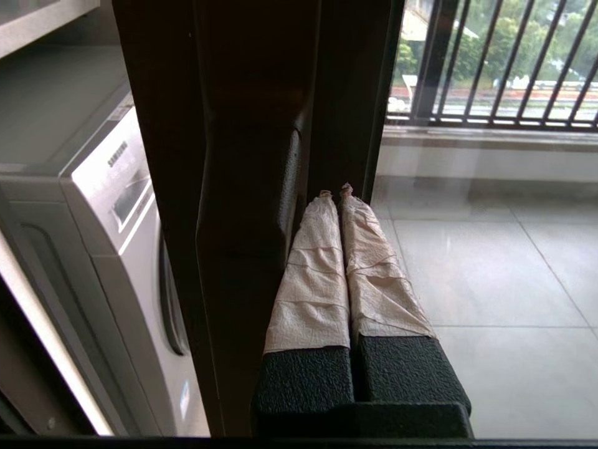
Question: Is pixel (533, 380) nearer the camera than the white washing machine at (113, 199) is?
Options: No | Yes
Answer: No

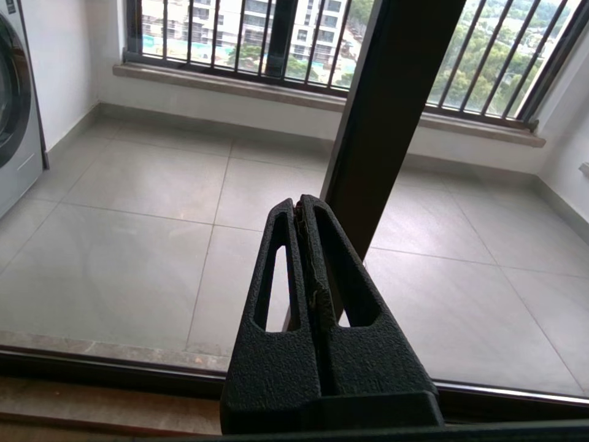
Question: Is the bottom track at (56, 368) nearer the camera than pixel (455, 105) is?
Options: No | Yes
Answer: Yes

